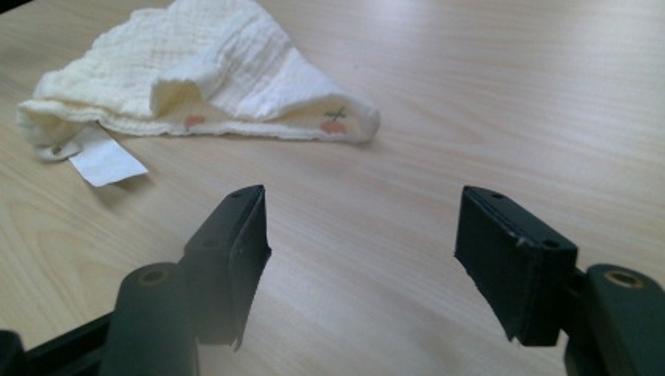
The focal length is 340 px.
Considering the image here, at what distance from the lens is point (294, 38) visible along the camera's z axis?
11.60 inches

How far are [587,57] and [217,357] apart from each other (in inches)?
11.19

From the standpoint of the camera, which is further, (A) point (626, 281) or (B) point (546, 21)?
(B) point (546, 21)

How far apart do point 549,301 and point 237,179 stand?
0.524 feet

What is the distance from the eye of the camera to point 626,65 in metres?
0.218

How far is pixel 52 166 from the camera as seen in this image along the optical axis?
0.219 m

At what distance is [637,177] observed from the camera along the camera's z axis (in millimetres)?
163

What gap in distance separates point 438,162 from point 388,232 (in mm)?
53

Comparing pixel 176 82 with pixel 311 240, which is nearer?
pixel 311 240

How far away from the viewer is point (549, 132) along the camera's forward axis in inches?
7.40

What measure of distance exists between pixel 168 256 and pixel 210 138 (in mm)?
84

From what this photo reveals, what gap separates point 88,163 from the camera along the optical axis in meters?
0.214

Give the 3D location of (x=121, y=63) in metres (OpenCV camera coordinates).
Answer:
(-0.154, -0.092, 0.248)

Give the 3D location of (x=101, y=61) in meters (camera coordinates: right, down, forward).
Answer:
(-0.171, -0.094, 0.251)

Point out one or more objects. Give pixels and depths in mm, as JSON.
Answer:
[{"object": "cloth", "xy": [203, 71], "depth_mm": 211}]

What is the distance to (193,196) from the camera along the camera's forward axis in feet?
0.616

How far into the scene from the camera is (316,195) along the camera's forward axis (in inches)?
7.03

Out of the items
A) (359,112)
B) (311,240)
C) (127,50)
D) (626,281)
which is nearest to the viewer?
(626,281)
